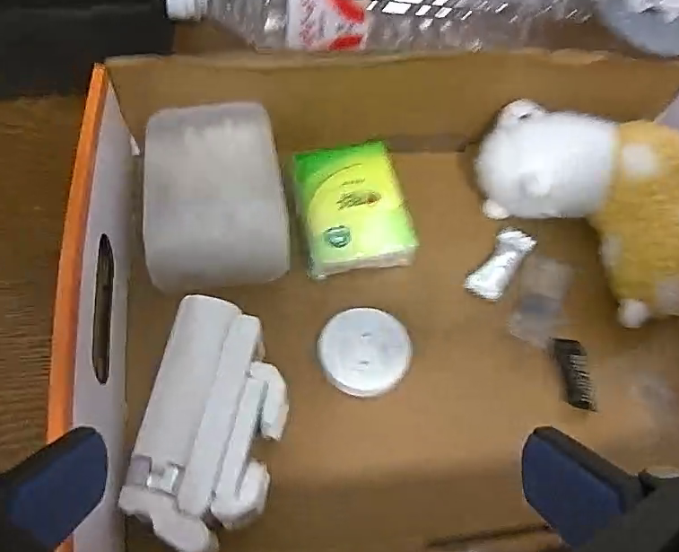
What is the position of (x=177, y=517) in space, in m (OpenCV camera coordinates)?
(-0.060, 0.090, 0.234)

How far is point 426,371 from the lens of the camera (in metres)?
0.297

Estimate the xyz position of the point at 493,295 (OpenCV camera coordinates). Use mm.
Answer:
(73, 9, 314)

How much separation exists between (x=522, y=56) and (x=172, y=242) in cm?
18.9

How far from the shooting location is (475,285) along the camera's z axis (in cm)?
31.6

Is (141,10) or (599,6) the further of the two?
(599,6)

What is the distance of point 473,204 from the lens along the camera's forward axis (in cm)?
34.0

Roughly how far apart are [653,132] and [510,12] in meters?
0.119

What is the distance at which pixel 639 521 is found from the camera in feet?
0.271

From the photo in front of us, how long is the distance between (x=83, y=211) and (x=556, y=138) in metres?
0.216

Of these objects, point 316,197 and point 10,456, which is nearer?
point 10,456

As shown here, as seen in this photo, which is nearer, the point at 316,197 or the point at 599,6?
the point at 316,197

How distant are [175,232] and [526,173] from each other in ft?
0.535

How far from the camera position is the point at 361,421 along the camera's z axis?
284mm

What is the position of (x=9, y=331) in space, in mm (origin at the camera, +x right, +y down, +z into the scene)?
(-156, 27, 290)

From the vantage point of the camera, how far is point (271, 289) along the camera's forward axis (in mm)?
310

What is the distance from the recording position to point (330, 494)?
26.8cm

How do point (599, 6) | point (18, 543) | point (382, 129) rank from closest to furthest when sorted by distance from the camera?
point (18, 543), point (382, 129), point (599, 6)

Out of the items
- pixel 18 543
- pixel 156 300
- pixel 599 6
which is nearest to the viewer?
pixel 18 543

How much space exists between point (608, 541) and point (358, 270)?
244 millimetres

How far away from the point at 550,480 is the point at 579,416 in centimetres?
18.3

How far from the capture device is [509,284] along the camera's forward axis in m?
0.320

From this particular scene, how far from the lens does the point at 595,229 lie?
1.110ft
